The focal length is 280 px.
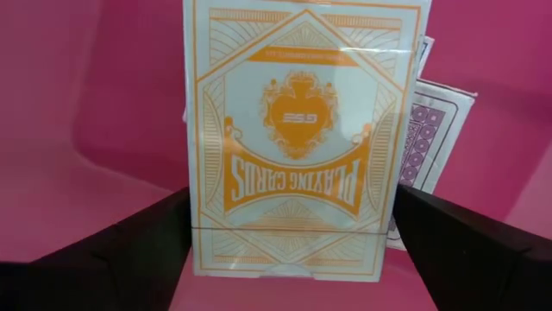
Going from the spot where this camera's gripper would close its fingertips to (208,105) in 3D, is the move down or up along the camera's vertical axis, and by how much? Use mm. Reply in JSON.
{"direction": "up", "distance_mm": 32}

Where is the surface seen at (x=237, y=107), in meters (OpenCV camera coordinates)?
(-0.011, -0.013, 0.082)

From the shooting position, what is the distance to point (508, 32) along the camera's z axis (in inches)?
5.38

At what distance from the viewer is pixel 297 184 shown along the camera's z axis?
0.088 meters

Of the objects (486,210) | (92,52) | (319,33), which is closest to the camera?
(319,33)

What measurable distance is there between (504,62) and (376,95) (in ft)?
0.352

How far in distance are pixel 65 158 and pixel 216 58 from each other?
0.381ft

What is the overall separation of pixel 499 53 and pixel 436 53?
3.2 centimetres

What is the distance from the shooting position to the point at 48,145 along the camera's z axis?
14.2 centimetres

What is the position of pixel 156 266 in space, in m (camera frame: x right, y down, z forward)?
(-0.032, 0.030, 0.076)

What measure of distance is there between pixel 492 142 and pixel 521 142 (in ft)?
0.053

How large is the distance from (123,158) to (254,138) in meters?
0.095

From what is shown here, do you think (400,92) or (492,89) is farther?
(492,89)

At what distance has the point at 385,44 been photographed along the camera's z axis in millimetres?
78

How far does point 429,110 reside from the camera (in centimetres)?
10.3

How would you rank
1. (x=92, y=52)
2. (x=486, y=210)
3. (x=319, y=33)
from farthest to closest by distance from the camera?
(x=486, y=210) → (x=92, y=52) → (x=319, y=33)

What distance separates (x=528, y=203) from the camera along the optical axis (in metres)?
0.154

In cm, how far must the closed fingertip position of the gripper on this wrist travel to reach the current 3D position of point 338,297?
9.0

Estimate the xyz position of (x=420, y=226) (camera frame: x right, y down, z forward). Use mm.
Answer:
(46, 23, 89)

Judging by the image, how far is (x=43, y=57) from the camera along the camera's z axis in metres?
0.134

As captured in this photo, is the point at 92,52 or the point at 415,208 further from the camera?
the point at 92,52

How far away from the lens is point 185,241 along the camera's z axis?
9.3cm

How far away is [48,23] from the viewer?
0.131 m

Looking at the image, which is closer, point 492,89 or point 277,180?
point 277,180

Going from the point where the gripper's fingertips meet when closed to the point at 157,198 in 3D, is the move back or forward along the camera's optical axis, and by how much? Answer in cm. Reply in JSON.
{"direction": "forward", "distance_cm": 4.0}

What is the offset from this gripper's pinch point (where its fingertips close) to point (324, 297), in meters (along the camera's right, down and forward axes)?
(0.019, 0.066, 0.055)

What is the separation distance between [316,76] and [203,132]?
37 mm
